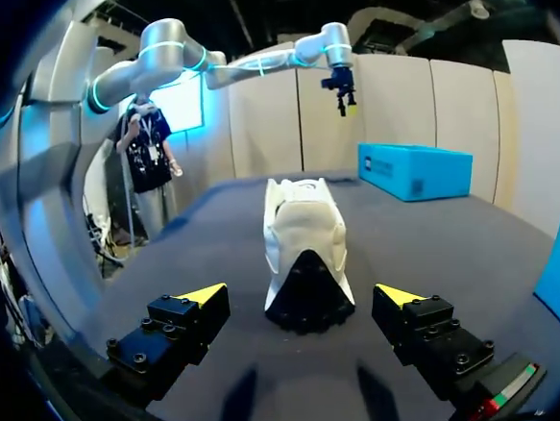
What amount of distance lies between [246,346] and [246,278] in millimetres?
111

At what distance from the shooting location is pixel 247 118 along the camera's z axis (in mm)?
1838

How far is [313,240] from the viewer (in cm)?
15.5

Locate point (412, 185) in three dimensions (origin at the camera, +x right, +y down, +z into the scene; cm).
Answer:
(34.5, -6.9, 44.5)

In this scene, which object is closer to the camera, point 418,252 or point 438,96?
point 418,252

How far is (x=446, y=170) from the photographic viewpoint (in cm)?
42.8

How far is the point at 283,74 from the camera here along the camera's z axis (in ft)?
4.97

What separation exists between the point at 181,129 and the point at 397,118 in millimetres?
2209

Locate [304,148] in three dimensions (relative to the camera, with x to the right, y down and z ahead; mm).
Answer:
(213, -547, 1715)

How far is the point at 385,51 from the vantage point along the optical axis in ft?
10.11

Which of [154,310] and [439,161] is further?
[439,161]

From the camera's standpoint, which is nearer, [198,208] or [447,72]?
[198,208]

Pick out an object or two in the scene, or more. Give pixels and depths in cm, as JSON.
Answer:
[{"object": "shoe", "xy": [306, 242], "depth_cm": 15.4}]

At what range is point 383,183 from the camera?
0.58 m

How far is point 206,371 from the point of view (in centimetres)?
12.9

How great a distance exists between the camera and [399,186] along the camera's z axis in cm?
48.6

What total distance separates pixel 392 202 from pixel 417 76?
6.462ft

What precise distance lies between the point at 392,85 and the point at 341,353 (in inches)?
88.94
